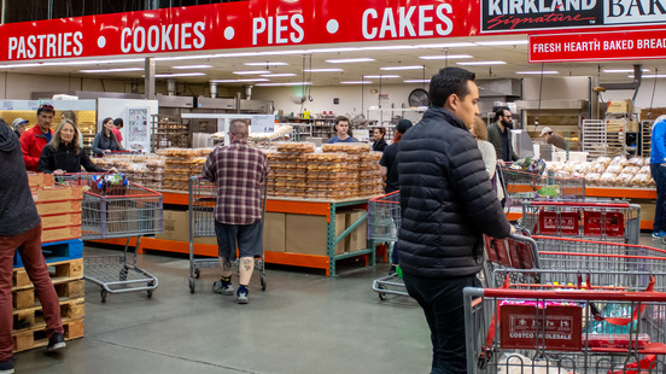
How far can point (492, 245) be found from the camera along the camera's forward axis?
4.17 m

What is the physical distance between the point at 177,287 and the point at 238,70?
13.9 m

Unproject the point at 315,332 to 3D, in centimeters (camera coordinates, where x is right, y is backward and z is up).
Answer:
(-13, -569, -109)

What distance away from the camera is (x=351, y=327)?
585 centimetres

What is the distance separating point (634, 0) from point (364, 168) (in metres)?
4.89

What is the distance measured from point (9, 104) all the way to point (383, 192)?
10709 millimetres

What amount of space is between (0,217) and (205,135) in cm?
1078

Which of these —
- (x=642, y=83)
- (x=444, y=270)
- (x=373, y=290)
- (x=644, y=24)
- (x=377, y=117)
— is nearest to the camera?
(x=444, y=270)

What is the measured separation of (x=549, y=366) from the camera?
2729 millimetres

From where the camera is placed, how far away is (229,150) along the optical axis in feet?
21.8

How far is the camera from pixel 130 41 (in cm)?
1543

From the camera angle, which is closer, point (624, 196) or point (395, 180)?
point (395, 180)

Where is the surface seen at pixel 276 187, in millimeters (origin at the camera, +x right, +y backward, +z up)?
(-622, -8399, -7)

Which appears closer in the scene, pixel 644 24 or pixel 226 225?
pixel 226 225

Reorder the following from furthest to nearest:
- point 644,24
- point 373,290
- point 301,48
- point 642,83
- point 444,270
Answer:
1. point 642,83
2. point 301,48
3. point 644,24
4. point 373,290
5. point 444,270

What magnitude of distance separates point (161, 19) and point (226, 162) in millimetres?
9264

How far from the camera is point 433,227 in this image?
3.10 m

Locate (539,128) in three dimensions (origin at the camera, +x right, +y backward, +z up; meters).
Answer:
(4.79, -17.53, 1.35)

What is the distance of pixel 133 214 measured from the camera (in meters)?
7.09

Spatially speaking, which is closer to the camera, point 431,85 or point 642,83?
point 431,85

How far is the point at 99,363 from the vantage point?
484 centimetres

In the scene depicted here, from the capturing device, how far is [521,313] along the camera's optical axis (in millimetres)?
2647

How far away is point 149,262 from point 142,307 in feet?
7.75
